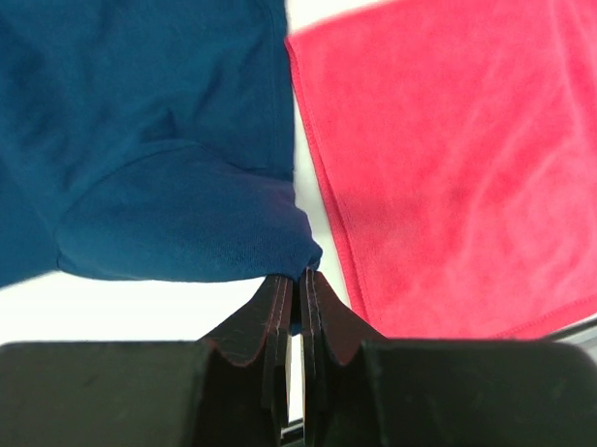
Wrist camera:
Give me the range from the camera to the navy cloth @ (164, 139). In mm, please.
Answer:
280 mm.
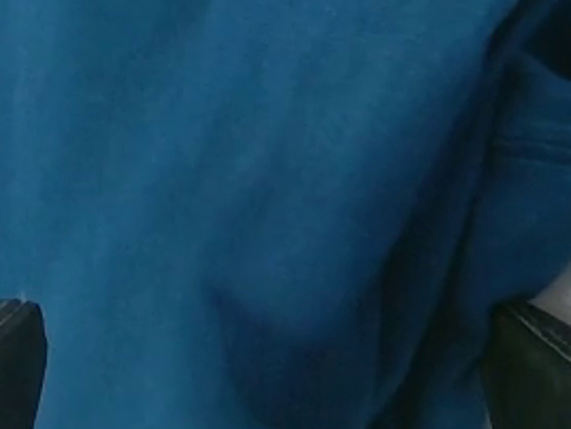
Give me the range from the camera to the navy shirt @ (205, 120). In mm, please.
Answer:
153 mm.
